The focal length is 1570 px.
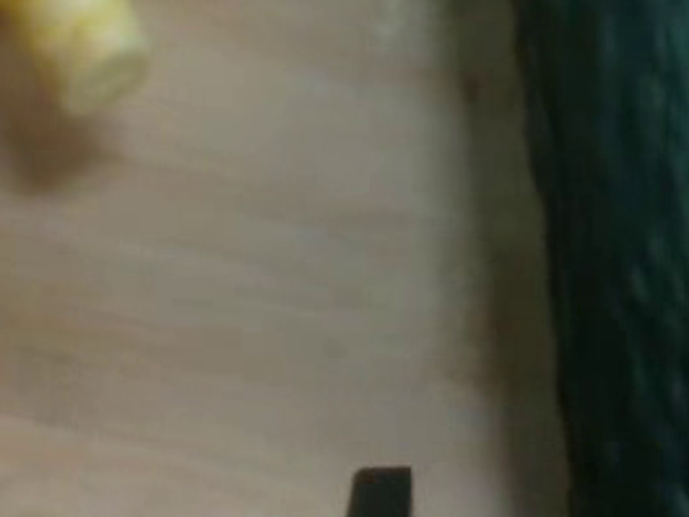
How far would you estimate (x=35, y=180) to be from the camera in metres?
0.251

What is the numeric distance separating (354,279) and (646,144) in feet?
0.188

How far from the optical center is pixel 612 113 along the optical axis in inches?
8.14

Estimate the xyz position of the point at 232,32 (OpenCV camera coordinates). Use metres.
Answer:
(-0.017, -0.036, 0.249)

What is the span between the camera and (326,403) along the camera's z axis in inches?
9.53

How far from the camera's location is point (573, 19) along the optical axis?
0.210 m

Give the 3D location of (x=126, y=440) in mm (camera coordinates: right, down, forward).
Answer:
(-33, 28, 246)

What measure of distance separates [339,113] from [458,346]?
0.041 m

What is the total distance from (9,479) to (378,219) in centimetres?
6.9

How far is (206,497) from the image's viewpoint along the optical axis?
24.3 centimetres

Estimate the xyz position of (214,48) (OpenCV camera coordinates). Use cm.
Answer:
(-2.0, -3.3, 24.9)

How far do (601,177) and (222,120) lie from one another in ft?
0.221

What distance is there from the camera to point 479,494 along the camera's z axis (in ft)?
0.784

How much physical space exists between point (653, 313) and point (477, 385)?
4.3cm

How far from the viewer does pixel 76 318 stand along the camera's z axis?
0.249 metres

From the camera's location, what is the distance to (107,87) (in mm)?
231

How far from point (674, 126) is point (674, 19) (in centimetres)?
1.4

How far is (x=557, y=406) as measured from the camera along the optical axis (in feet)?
0.725
